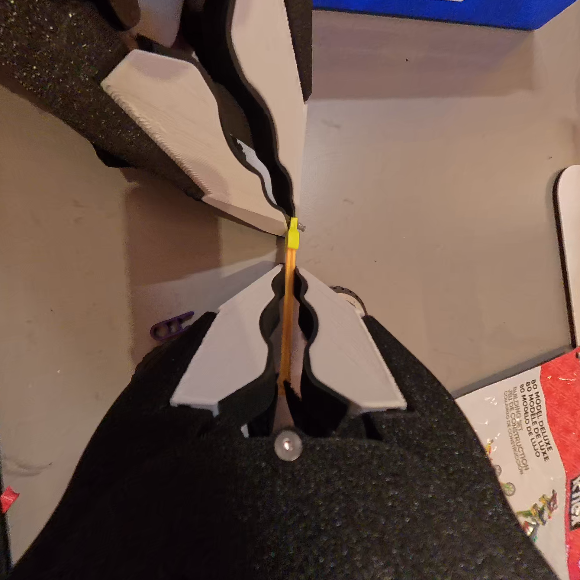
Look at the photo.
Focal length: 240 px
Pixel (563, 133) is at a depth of 9.1 inches.
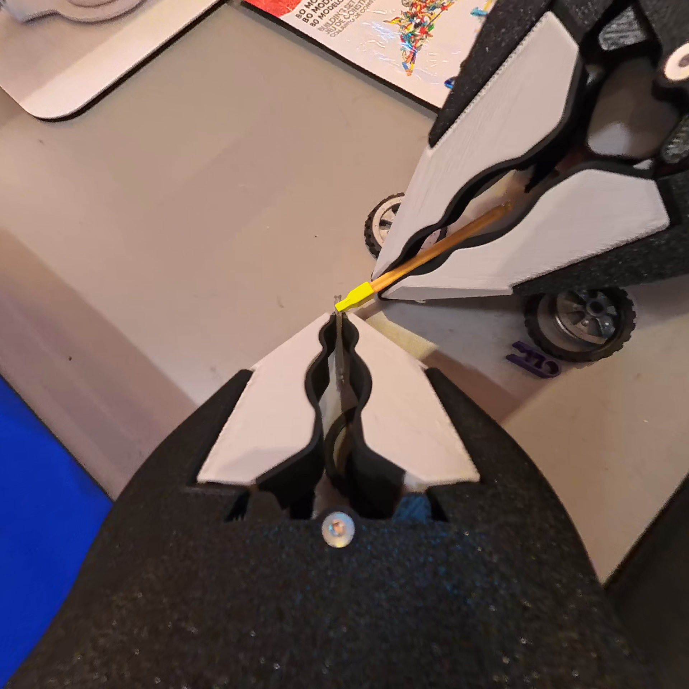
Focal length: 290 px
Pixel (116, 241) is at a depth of 7.1 inches.
